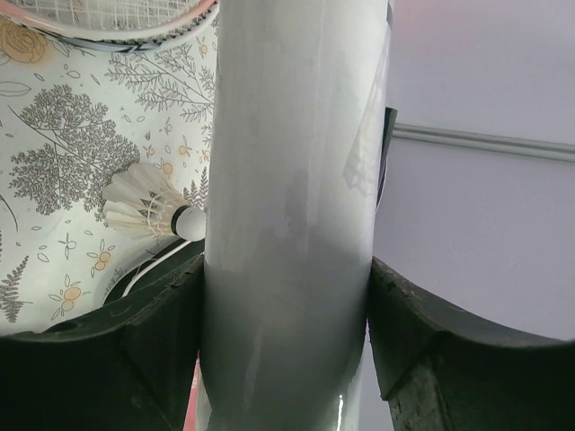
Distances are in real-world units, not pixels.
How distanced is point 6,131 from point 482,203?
82.3 centimetres

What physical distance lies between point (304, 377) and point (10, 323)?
0.798ft

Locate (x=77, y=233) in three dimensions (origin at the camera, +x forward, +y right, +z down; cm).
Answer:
(26.9, -16.4, 1.2)

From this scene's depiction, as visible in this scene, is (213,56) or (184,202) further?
(213,56)

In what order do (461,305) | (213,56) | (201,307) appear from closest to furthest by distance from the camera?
(201,307) < (213,56) < (461,305)

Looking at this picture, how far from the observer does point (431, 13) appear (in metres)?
0.532

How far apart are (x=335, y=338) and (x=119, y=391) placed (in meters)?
0.066

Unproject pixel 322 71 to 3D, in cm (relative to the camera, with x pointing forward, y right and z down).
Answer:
(10.3, 1.0, -4.4)

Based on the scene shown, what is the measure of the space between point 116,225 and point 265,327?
0.740ft

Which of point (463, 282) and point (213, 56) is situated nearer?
point (213, 56)

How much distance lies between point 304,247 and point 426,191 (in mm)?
797

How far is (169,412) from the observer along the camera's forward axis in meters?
0.100

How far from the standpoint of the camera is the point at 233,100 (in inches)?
4.32

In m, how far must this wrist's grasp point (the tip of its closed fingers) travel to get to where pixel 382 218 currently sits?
0.747

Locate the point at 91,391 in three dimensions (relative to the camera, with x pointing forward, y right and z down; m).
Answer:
(0.062, -0.035, 0.031)

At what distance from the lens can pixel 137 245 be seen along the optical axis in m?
0.319

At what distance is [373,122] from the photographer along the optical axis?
115 millimetres

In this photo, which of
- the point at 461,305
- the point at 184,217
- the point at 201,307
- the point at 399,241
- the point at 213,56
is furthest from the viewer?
the point at 399,241

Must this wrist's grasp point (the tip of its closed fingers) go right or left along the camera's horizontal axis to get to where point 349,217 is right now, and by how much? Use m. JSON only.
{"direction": "right", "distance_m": 0.021}

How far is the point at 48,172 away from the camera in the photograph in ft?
0.791

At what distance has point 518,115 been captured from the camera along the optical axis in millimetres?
678

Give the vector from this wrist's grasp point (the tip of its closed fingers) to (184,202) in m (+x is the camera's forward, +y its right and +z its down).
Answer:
(0.129, -0.081, -0.032)

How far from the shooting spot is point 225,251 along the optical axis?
4.48 inches

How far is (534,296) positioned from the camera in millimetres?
688

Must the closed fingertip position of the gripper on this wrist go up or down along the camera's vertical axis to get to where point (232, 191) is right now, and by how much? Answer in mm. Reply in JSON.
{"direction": "up", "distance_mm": 28}

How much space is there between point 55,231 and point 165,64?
0.533 ft
